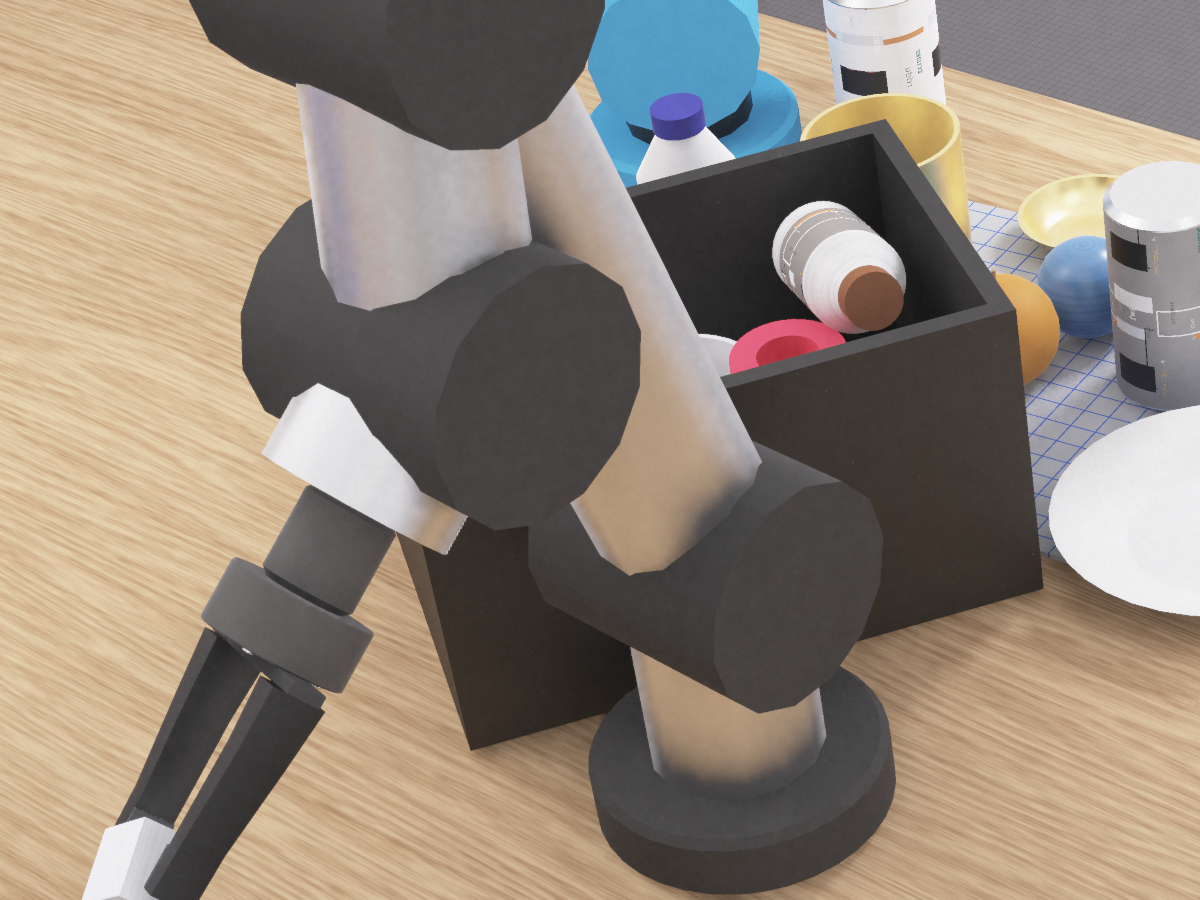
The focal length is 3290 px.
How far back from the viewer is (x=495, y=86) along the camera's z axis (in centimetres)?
121.0

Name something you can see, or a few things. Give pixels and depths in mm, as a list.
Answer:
- ball (1079, 286): 1792 mm

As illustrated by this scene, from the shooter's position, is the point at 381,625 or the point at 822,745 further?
the point at 381,625

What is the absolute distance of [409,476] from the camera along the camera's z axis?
4.163ft

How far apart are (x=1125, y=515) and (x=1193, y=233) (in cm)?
14.9

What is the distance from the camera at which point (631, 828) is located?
4.976ft

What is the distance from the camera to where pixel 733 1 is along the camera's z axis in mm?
1925

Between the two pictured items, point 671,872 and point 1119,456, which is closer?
point 671,872

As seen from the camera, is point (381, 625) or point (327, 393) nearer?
point (327, 393)

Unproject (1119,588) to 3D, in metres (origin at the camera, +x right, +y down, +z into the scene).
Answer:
(0.256, 0.068, 1.618)

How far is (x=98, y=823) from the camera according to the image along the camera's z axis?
1.63 metres

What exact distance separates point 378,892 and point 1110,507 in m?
0.43

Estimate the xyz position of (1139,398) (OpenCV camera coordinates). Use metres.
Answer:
(0.289, -0.028, 1.761)

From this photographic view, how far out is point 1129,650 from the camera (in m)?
1.61

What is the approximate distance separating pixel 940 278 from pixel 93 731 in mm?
490

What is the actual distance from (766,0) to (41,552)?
194.3 centimetres

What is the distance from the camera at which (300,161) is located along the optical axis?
2.13m

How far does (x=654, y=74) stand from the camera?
76.77 inches
